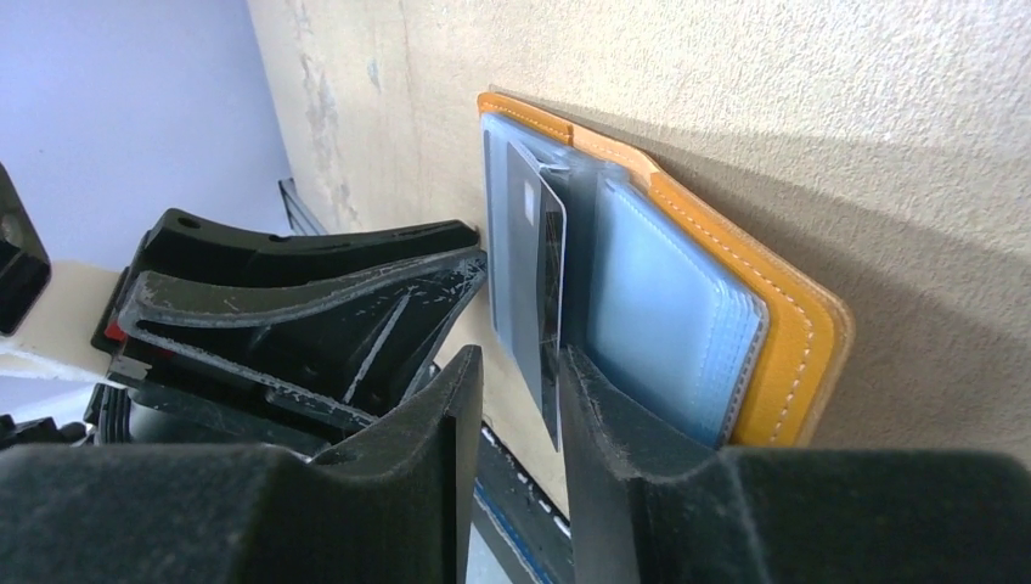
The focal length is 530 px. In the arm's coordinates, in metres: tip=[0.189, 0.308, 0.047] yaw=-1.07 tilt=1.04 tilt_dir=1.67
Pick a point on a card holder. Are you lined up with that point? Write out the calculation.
Card holder: at (810, 329)
Going straight down, the gripper lands at: (558, 339)
Error right in the image ≈ 0.067 m
Error up in the image ≈ 0.043 m
Image right, in the arm's axes = (cos(yaw), sin(yaw)) = (cos(-1.07), sin(-1.07)) = (0.480, -0.877)
Image up, in the arm's axes = (-sin(yaw), cos(yaw)) = (0.877, 0.480)
Move = error right · image right + error up · image up = 0.067 · (0.480, -0.877) + 0.043 · (0.877, 0.480) = (0.070, -0.038) m
Goal = tip + move = (0.189, 0.308) + (0.070, -0.038) = (0.259, 0.270) m
Length of the move = √(0.070² + (-0.038)²) = 0.080 m
Lined up (within 0.02 m)? 0.080 ≥ 0.02, so no
